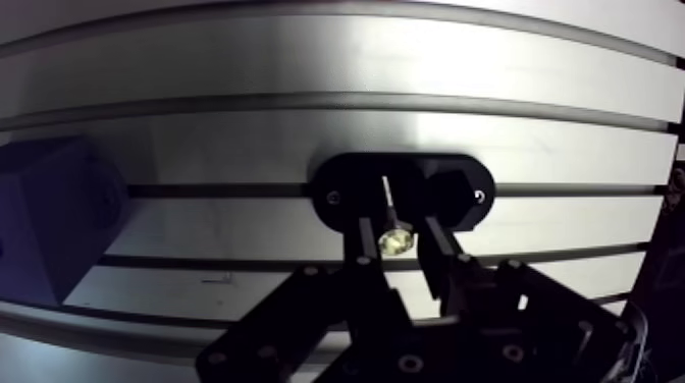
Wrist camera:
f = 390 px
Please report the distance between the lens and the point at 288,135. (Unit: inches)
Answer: 8.1 in
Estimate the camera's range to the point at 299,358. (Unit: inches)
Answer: 4.6 in
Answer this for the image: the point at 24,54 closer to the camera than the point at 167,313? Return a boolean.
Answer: true
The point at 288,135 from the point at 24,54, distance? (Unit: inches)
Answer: 7.1 in
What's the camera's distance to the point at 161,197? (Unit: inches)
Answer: 8.6 in
